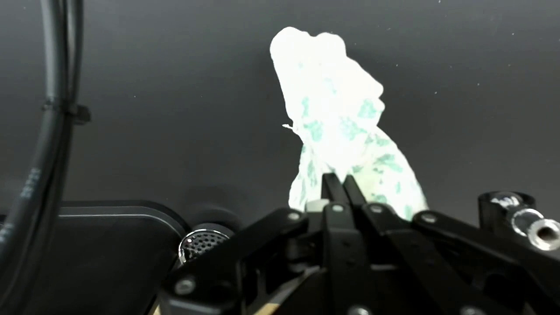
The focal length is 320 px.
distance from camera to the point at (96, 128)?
16.5 in
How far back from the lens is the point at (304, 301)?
3.3 in
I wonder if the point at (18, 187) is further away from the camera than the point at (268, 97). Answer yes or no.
Yes
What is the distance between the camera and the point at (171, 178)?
17.4 in
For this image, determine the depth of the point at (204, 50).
14.6 in
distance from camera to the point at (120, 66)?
15.1 in
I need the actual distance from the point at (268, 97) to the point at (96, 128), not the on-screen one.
9.1 in
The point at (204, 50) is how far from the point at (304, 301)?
13.5 in
